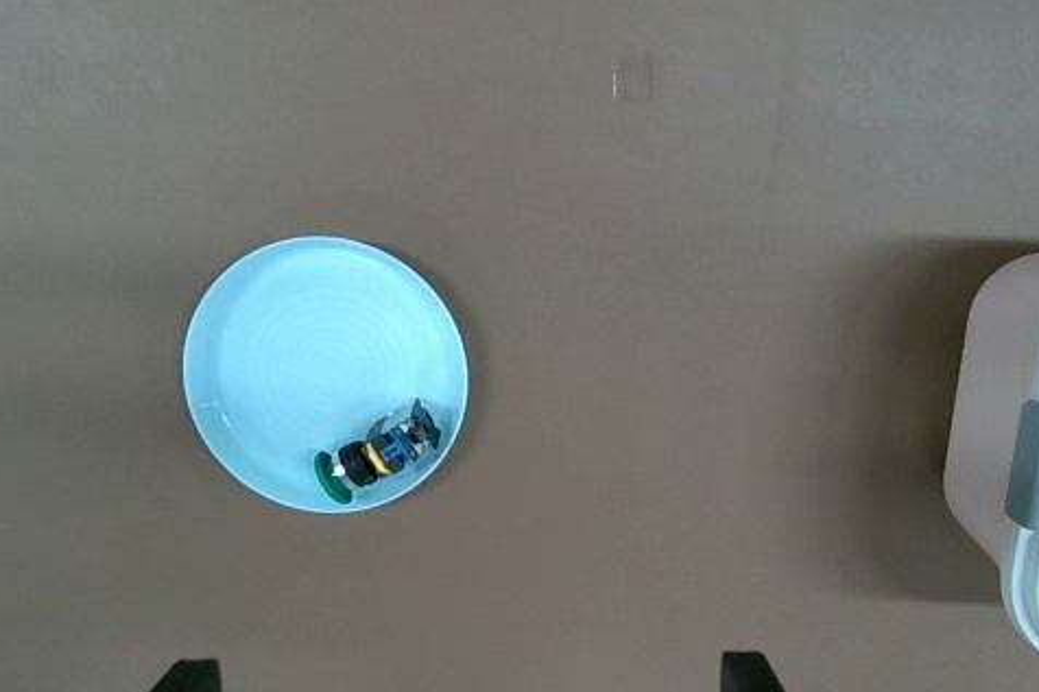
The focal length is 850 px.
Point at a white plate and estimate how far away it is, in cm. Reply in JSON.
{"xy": [317, 332], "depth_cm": 55.6}
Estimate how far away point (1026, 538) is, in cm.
40.6
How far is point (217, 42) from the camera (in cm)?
52.0
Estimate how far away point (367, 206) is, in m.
0.541
